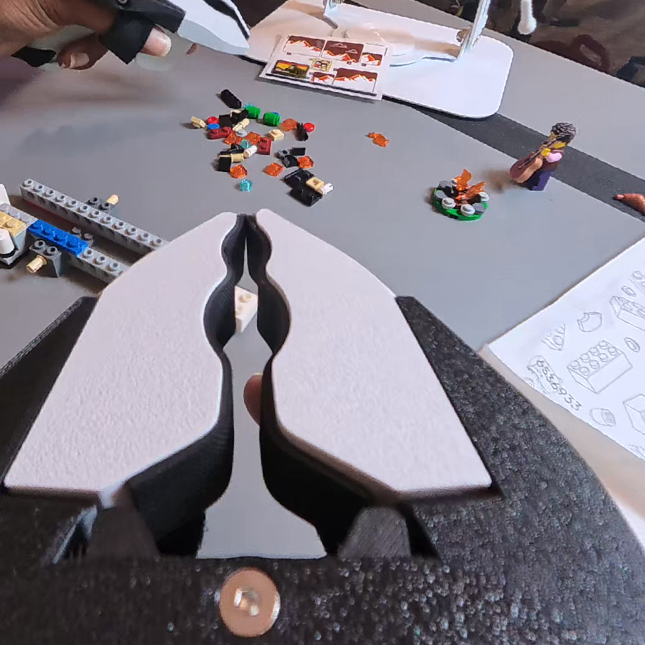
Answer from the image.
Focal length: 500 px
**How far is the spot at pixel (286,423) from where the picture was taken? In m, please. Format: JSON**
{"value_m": 0.075}

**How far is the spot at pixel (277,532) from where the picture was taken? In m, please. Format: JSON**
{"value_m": 0.189}

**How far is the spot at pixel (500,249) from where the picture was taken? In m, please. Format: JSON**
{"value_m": 0.300}

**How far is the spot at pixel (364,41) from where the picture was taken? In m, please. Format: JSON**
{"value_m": 0.422}

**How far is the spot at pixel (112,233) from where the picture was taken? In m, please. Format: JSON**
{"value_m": 0.244}

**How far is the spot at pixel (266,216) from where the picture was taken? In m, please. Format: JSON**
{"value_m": 0.119}

